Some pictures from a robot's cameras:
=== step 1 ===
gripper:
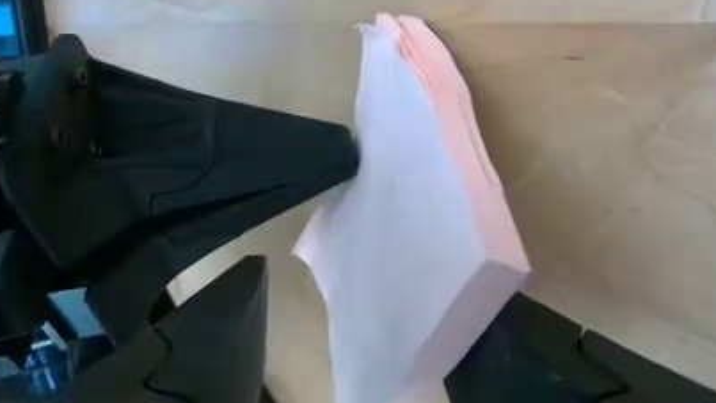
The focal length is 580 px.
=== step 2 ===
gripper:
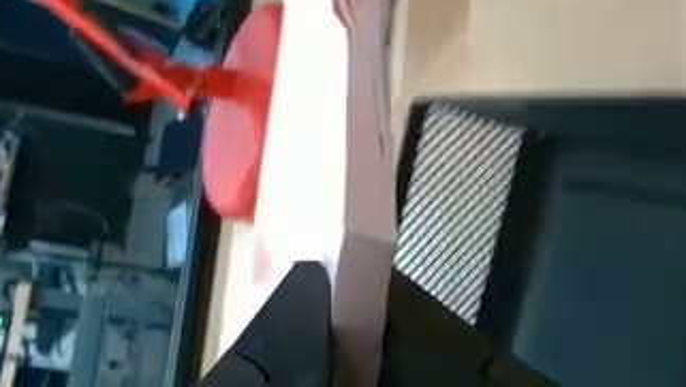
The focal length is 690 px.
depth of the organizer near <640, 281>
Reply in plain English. The camera is 0.192 m from the organizer near <640, 281>.
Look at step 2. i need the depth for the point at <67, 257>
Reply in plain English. Roughly 3.807 m from the viewpoint.
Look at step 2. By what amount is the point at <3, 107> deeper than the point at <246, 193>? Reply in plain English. It's 3.209 m deeper.
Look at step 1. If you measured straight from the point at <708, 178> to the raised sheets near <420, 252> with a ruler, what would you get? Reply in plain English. Somewhere around 0.043 m.
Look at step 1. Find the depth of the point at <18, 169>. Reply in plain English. Maybe 0.114 m.
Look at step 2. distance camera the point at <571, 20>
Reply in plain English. It's about 0.236 m away.
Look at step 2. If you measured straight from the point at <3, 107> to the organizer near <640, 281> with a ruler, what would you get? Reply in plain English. Around 3.979 m, point to point.
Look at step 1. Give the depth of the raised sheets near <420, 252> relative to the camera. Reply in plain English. Roughly 0.102 m from the viewpoint.
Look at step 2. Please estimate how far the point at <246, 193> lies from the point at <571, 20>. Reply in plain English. It's about 0.228 m.
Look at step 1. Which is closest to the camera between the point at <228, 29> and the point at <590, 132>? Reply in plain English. The point at <590, 132>, by the look of it.
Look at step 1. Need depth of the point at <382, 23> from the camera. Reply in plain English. 0.126 m from the camera.
